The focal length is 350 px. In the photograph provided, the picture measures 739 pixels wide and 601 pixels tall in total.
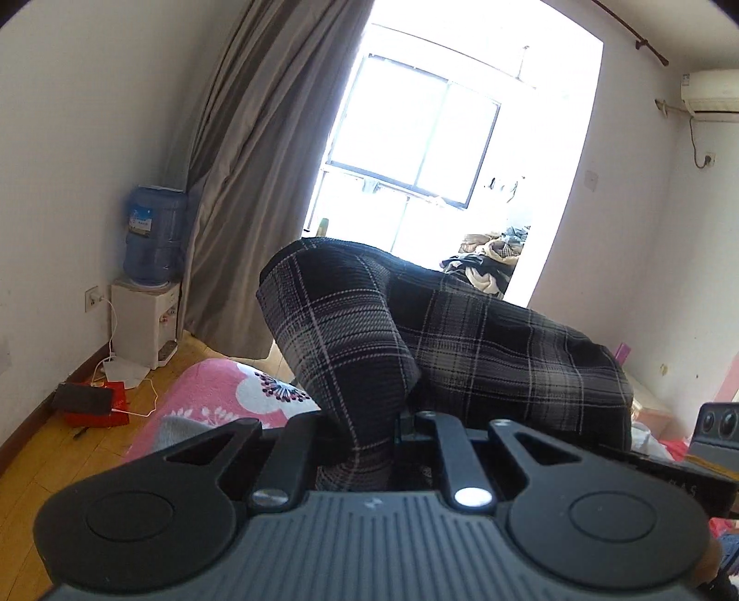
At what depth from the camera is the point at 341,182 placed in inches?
113.11

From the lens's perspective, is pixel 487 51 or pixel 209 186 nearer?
pixel 209 186

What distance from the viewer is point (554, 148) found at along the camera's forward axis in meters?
1.643

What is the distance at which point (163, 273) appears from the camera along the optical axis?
1.243m

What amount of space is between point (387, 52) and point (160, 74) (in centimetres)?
226.7

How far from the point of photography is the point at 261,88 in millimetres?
1257

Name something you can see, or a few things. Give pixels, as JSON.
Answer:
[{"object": "pink floral bed", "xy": [208, 392]}]

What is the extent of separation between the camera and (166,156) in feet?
4.039

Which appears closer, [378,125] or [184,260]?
[184,260]

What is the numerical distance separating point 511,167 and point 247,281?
7.332ft

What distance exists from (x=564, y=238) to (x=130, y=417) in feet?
6.809

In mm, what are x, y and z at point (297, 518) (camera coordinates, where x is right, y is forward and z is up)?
(-14, 55, -37)

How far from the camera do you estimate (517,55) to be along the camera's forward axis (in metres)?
2.174

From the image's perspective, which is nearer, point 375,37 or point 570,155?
point 570,155

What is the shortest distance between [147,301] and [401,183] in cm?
239.2

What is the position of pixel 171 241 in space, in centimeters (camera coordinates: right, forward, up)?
(-81.5, 122.0, 30.9)

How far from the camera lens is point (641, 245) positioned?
1566 millimetres

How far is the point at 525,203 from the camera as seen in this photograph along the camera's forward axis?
208.4 centimetres
